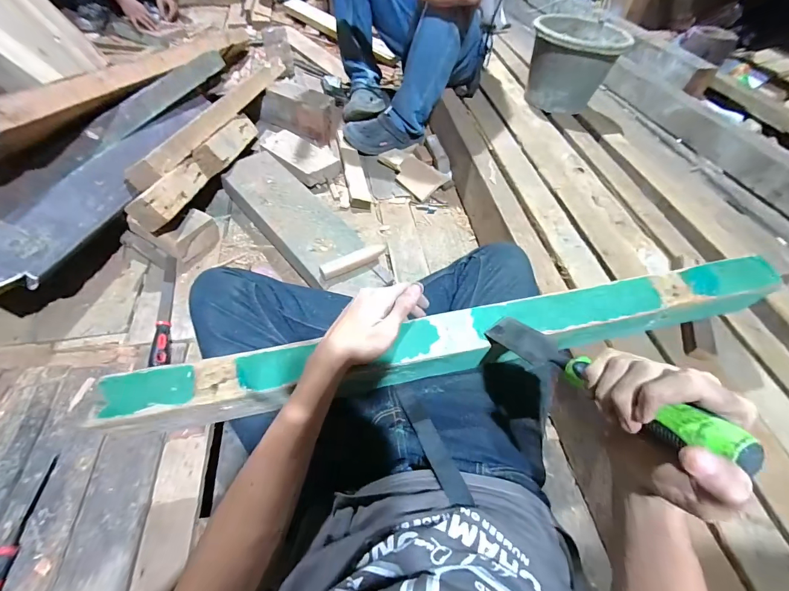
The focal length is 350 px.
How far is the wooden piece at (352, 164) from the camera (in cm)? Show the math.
Edges: (340, 129), (357, 209)
Real span ≈ 24.9 cm
Span in the image = sqrt((357 - 340)^2 + (209 - 129)^2) = 82 px
Depth = focal length * real span / span in the image = 350 * 24.9 / 82 = 106.3 cm
